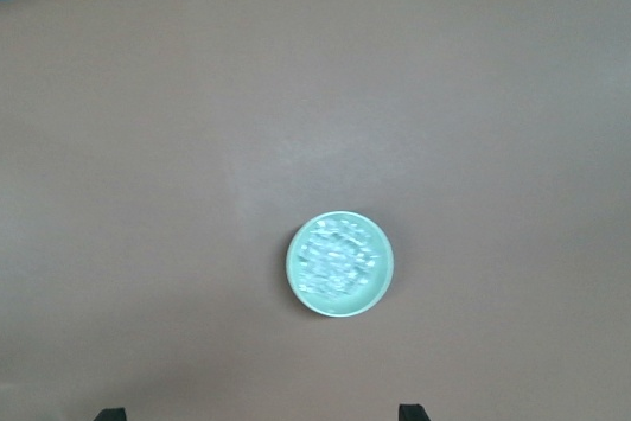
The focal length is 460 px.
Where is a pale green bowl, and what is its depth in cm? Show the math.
Location: (341, 305)
Endpoints: (286, 264), (393, 264)
Span in the image = 393 - 286 = 107 px
Actual span ≈ 13.8 cm
Depth = focal length × actual span / span in the image = 460 × 13.8 / 107 = 59.3 cm
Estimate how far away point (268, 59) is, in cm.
61.1
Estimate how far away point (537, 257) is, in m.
0.662
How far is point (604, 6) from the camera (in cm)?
65.5
